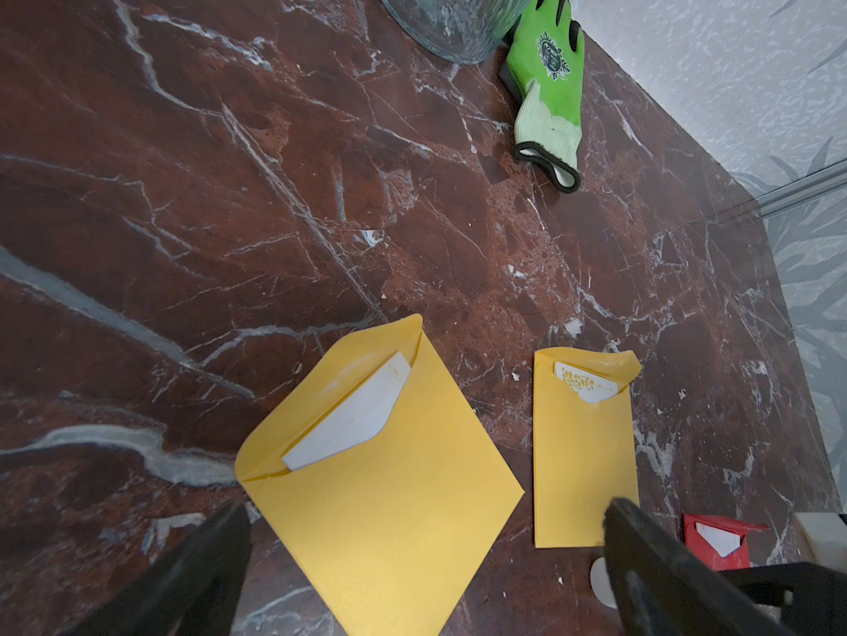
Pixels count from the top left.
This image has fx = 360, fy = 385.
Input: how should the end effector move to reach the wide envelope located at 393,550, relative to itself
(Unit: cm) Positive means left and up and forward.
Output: (1.5, -7.6, 3.9)
